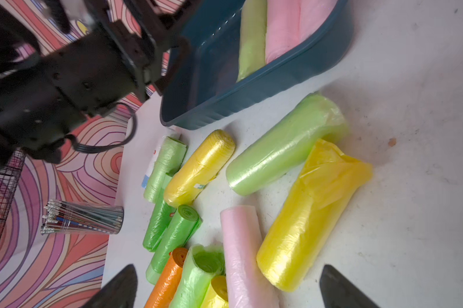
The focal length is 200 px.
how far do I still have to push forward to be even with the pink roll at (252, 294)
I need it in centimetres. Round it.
7 cm

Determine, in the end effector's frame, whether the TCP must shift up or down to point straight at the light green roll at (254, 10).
up

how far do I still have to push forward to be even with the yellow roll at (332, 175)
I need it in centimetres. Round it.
9 cm

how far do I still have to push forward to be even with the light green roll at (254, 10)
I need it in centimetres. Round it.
31 cm

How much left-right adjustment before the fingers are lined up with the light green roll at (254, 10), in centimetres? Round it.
4 cm right

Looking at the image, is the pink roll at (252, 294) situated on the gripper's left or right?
right

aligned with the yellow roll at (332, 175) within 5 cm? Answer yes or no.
no

